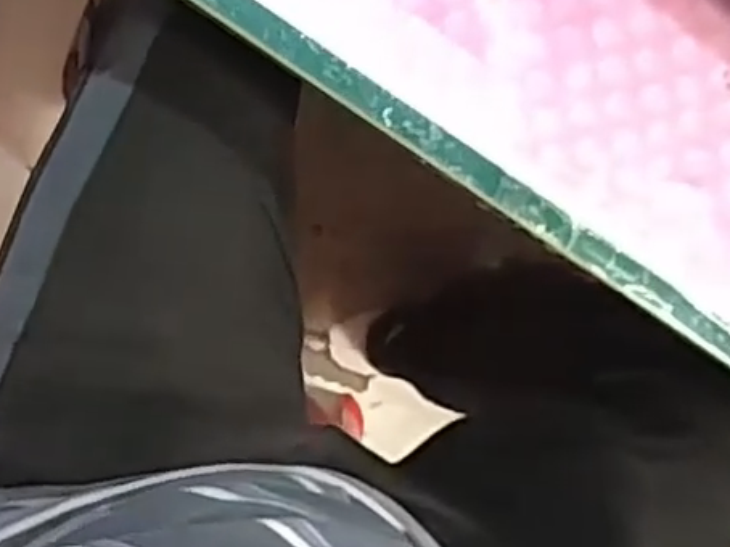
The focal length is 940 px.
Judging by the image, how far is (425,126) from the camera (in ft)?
1.32

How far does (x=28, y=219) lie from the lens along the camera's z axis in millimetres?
537

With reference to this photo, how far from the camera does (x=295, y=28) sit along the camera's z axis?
0.38 metres

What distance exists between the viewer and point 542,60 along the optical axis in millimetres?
407

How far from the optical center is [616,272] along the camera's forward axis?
1.412ft

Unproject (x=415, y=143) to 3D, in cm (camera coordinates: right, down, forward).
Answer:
(2.1, -5.6, 40.3)

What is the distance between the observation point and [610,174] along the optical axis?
421mm

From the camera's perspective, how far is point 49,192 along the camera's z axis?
53.4 cm

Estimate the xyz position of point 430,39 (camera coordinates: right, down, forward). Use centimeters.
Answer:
(2.7, -9.9, 39.2)

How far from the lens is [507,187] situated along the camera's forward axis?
0.41 m

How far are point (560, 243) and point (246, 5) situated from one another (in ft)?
0.56

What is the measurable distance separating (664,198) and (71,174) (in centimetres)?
31.7

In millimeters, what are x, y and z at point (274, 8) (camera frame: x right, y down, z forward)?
(-38, -111, 380)

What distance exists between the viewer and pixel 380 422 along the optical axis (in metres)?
1.17

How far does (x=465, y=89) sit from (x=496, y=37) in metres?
0.03
